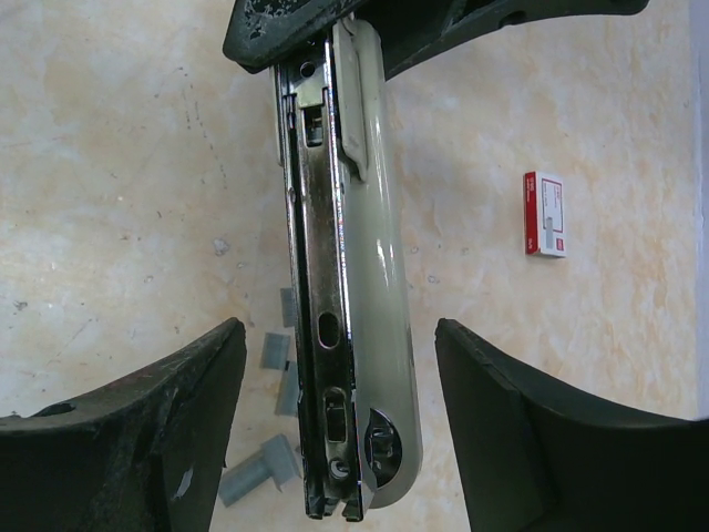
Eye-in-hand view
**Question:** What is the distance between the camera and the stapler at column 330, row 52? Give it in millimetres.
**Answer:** Roughly 112 millimetres.

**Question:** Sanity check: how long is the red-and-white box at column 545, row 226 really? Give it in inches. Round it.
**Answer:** Roughly 3 inches.

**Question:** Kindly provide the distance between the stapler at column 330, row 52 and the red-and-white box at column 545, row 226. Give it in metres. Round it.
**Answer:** Roughly 0.29 metres.

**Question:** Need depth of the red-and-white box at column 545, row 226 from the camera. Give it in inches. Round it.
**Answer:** Roughly 14 inches.

